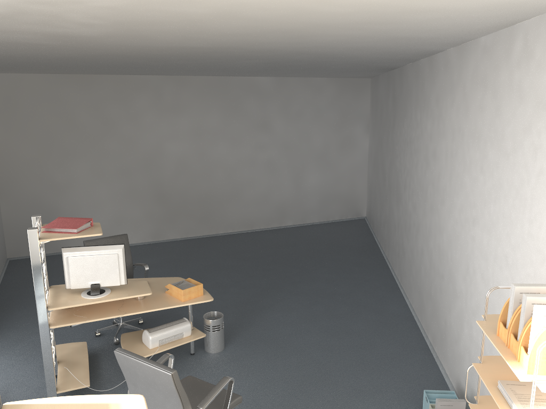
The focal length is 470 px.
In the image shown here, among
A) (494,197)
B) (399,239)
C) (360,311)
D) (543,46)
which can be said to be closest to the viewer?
(543,46)

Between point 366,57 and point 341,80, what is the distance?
454 cm

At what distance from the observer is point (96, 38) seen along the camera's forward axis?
350 centimetres

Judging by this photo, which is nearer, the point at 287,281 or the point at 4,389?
the point at 4,389

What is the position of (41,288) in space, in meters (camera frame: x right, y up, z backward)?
(-1.85, -0.67, -3.79)

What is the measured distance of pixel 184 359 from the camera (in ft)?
15.6

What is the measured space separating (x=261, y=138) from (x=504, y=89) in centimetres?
626

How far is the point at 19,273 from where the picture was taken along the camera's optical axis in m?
7.17

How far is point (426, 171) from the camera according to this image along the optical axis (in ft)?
17.1

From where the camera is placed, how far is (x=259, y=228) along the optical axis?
9.51 meters

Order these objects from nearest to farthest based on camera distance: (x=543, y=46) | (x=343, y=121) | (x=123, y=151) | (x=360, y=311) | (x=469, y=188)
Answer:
(x=543, y=46)
(x=469, y=188)
(x=360, y=311)
(x=123, y=151)
(x=343, y=121)

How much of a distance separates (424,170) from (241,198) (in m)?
4.58

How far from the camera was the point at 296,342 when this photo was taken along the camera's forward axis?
5.06 m

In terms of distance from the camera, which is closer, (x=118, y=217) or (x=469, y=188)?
(x=469, y=188)

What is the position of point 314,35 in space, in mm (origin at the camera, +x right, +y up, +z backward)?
(303, 1225, -3423)

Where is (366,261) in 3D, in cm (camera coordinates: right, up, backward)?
(151, -92, -762)

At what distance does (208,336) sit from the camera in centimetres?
483

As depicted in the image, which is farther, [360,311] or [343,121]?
[343,121]

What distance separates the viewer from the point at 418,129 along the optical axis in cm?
561

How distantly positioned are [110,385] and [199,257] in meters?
3.65

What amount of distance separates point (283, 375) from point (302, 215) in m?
5.58

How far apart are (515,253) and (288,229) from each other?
21.9ft

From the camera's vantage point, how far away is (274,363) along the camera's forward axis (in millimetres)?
4661
